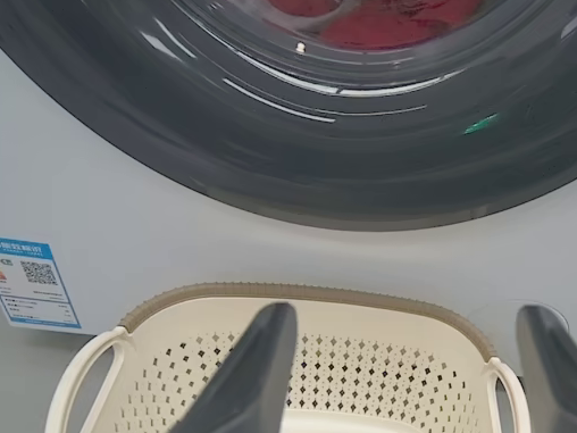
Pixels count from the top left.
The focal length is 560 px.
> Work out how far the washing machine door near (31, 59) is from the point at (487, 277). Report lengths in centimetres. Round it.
33 centimetres
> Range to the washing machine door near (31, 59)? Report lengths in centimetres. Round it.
35 centimetres
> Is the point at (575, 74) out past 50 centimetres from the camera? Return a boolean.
false
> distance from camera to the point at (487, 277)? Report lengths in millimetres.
419 millimetres
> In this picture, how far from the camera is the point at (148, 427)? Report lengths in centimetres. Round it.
44 centimetres
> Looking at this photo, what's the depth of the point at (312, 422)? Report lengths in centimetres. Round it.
48 centimetres
